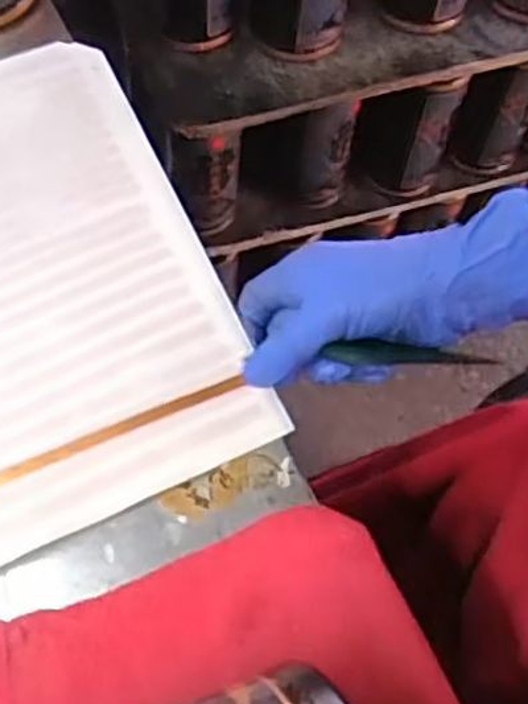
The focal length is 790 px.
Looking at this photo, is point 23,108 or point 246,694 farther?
point 23,108

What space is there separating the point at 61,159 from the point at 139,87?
21.1 cm

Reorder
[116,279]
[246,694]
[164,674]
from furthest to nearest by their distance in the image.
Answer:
[116,279], [164,674], [246,694]

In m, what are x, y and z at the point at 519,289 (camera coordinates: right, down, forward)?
(0.113, -0.030, 0.366)

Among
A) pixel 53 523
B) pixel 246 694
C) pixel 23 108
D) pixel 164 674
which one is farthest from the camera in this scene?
pixel 23 108

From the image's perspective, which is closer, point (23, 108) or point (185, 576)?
point (185, 576)

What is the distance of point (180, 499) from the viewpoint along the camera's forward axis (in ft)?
1.245

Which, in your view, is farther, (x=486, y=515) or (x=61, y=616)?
(x=486, y=515)

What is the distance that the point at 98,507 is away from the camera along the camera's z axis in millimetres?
375

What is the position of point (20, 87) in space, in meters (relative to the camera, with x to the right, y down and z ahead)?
(-0.154, -0.166, 0.471)

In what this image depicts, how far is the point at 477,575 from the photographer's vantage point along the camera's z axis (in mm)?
444

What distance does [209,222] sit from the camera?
77.1 cm

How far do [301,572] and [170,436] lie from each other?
97 millimetres

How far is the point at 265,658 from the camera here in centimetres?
30.9

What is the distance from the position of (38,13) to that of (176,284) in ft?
0.823

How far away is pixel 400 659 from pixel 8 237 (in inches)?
11.15

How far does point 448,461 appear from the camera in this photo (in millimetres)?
494

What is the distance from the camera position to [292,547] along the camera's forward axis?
0.329 m

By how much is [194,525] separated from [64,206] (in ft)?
0.627

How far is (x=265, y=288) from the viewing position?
1.360ft

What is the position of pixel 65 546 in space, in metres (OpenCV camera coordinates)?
(-0.090, 0.084, 0.370)

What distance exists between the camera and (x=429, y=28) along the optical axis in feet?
2.152

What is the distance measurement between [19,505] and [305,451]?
38.7 centimetres
